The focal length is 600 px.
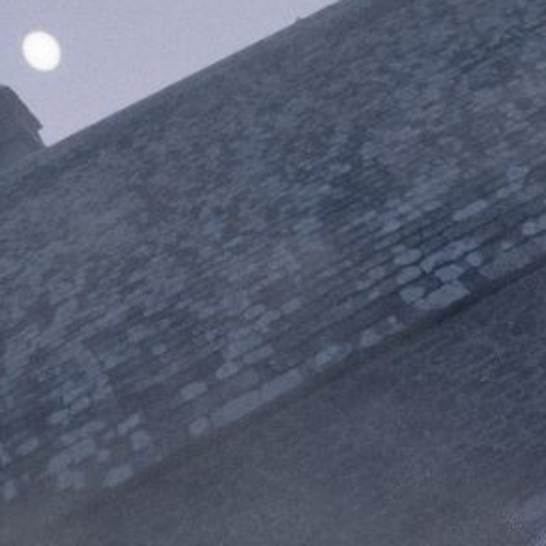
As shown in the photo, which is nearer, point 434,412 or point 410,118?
point 434,412

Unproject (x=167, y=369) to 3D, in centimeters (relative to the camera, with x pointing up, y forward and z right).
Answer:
(-139, 832, -147)

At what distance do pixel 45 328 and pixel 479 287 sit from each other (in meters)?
6.67

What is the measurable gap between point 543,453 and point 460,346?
193 cm

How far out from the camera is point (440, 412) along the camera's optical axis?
25.5 ft

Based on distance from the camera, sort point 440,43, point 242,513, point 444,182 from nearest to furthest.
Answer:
point 242,513 → point 444,182 → point 440,43

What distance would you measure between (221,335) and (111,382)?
1702 millimetres

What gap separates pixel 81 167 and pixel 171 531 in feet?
28.1

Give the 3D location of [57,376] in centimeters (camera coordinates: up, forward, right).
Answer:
(-158, 883, -317)

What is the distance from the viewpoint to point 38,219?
12336mm

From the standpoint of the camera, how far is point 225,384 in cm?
785

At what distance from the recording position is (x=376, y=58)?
12.5 m

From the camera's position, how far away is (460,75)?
11.2 metres

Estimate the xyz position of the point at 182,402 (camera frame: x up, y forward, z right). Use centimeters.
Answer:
(-176, 783, -120)

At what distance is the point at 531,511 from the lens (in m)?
7.24

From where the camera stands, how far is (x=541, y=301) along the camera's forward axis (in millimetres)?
7983

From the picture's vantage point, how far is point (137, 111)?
1409 cm

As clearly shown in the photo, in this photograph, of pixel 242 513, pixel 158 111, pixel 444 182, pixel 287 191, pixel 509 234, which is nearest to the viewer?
pixel 242 513

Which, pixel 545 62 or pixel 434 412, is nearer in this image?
pixel 434 412

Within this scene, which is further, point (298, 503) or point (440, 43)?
point (440, 43)

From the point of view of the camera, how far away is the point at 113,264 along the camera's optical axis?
10.4m

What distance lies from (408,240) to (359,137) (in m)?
2.80

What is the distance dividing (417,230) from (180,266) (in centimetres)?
375
